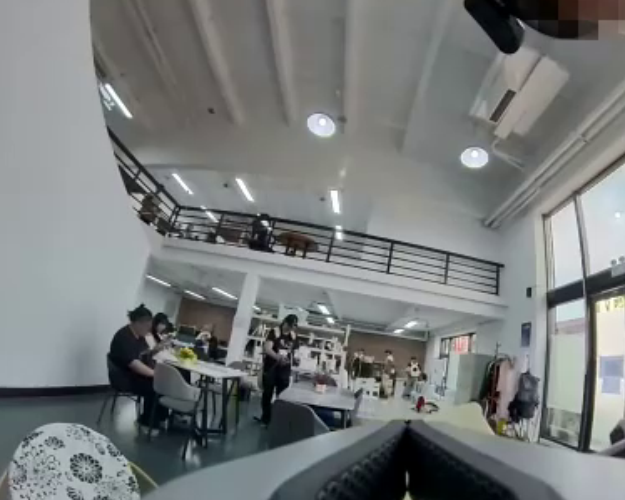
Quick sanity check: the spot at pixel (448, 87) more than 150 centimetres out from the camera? yep
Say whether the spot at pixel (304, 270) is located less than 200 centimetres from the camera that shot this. nope
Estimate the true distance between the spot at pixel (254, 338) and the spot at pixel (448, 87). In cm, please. 559.2 centimetres
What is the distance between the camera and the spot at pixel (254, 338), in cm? 458.3 centimetres
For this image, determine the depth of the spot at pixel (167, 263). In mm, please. 5753 millimetres
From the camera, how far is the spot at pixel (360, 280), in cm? 462.5 centimetres
